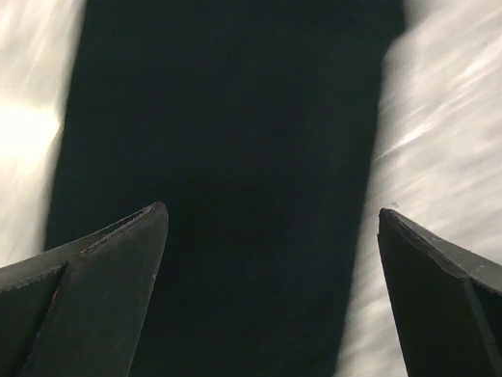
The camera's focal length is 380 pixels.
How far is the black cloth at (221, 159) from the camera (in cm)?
27.3
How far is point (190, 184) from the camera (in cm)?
24.5
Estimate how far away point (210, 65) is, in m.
0.250
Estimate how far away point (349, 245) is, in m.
0.306
